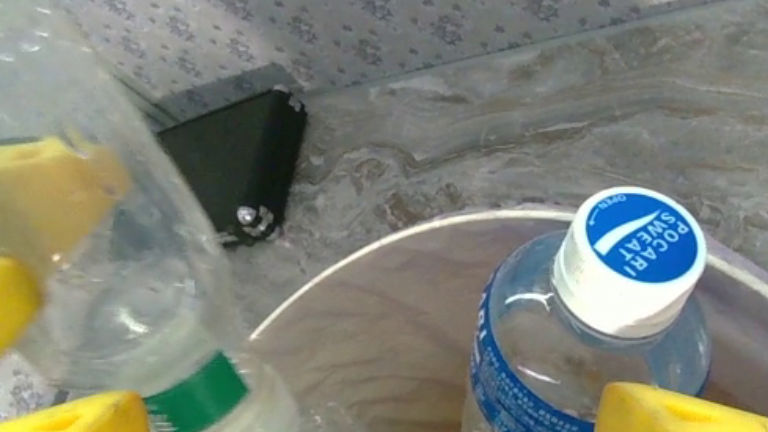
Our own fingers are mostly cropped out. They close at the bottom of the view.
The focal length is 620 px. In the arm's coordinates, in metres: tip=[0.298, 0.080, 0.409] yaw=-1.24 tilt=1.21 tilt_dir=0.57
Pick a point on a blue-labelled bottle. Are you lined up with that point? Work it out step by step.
Blue-labelled bottle: pixel (591, 341)
Spot straight below the gripper: below the image
Gap right in the image ≈ 0.019 m
Gap up in the image ≈ 0.037 m
Image right, in the arm's axes = (cos(yaw), sin(yaw)) = (cos(-1.24), sin(-1.24)) = (0.325, -0.946)
Image up, in the arm's axes = (-sin(yaw), cos(yaw)) = (0.946, 0.325)
Move = gap right × image right + gap up × image up = 0.019 × (0.325, -0.946) + 0.037 × (0.946, 0.325) = (0.041, -0.006) m
Target = tip + move = (0.298, 0.080) + (0.041, -0.006) = (0.339, 0.074) m
Length of the move = √(0.041² + (-0.006)²) = 0.041 m
Lined up (within 0.02 m)? 0.041 ≥ 0.02, so no
